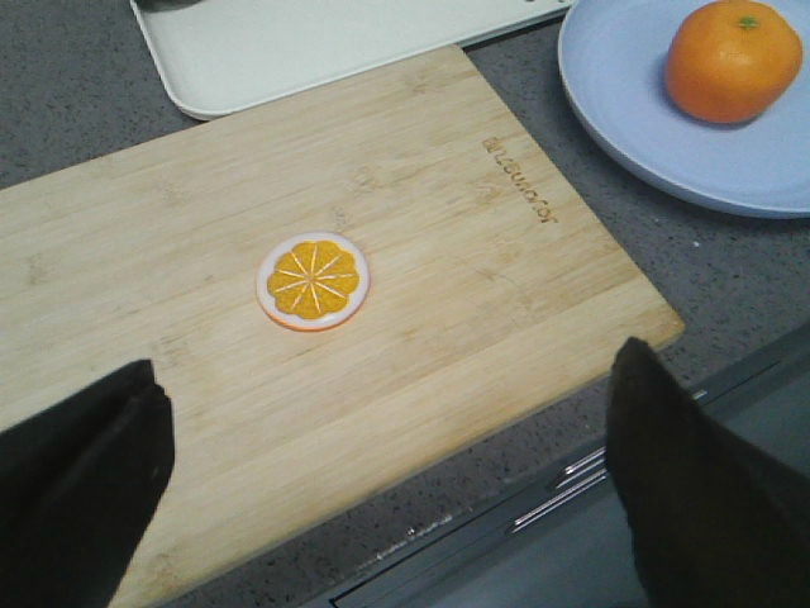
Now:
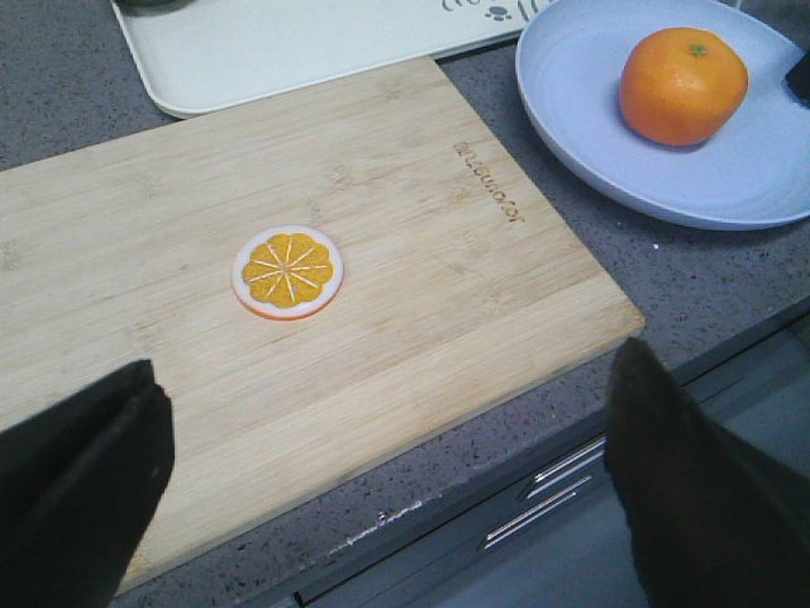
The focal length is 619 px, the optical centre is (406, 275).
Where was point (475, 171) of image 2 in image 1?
[505, 169]
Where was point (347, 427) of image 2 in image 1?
[376, 442]
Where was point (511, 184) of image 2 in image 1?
[543, 181]
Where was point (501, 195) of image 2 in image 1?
[533, 194]
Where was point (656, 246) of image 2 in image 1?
[696, 243]
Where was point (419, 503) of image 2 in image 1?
[449, 517]
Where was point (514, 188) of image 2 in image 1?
[546, 185]
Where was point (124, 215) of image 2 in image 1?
[148, 225]
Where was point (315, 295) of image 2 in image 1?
[341, 305]
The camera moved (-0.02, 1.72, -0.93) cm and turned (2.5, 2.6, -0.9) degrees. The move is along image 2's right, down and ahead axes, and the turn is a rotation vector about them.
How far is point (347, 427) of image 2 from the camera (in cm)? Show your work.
In image 1: (376, 442)
Lens distortion: small
With the camera's turn undone = (376, 442) rotated by (-2.5, -2.6, 0.9) degrees = (344, 471)
Shift in y = 471 - 427 = 44 px
Pixels from centre = 471 - 275 = 196 px
Depth = (focal length · move down - pixels from centre · move ahead) / shift = (619 · 1.72 - 196 · (-0.93)) / 44 = (1064.68 - (-182.28)) / 44 = 1246.96 / 44 = 28.3 cm
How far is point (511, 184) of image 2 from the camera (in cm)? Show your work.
In image 1: (543, 181)
Lens distortion: small
With the camera's turn undone = (543, 181) rotated by (-2.5, -2.6, 0.9) degrees = (514, 211)
Shift in y = 211 - 184 = 27 px
Pixels from centre = 211 - 275 = -64 px
Depth = (focal length · move down - pixels from centre · move ahead) / shift = (619 · 1.72 - (-64) · (-0.93)) / 27 = (1064.68 - 59.52) / 27 = 1005.16 / 27 = 37.2 cm
